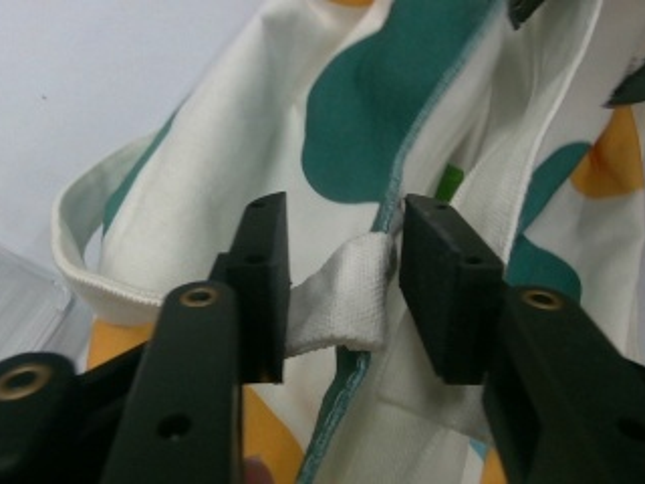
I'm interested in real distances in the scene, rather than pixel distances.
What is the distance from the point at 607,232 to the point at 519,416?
0.615 feet

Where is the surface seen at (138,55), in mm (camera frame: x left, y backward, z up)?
(117, -274, 118)

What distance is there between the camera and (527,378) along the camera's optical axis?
0.205ft

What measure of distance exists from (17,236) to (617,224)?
30.7 cm

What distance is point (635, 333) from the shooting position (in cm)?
23.3

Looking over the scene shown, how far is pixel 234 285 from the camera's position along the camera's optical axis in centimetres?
8.1

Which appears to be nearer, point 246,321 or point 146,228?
point 246,321

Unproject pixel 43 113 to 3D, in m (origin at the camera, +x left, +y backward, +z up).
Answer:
(0.166, -0.256, 0.076)

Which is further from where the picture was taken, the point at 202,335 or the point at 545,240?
the point at 545,240

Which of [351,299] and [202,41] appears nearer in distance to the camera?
[351,299]

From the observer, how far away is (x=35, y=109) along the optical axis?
25.6 centimetres

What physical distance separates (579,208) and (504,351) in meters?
0.196

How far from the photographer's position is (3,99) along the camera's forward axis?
0.844 ft

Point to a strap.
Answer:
[343,307]

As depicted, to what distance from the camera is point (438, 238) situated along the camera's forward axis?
3.44 inches

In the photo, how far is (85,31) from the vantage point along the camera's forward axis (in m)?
0.278

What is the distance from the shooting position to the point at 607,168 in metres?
0.228
